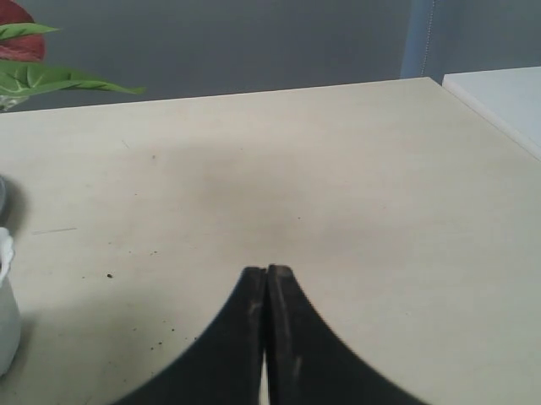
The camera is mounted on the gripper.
[request] Let me know the depth of the spot at pixel x=133, y=251. Reply in plain English.
[reply] Looking through the camera, the spot at pixel x=133, y=251 is about 376 millimetres away.
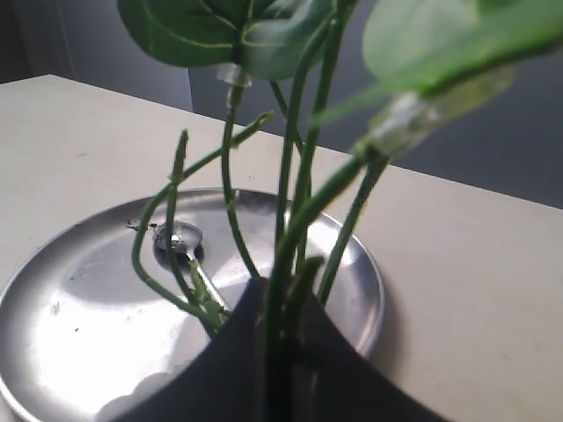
[request] Let me know the depth of the spot at pixel x=409, y=229. Reply in plain English.
[reply] Looking through the camera, the spot at pixel x=409, y=229 is about 388 millimetres away.
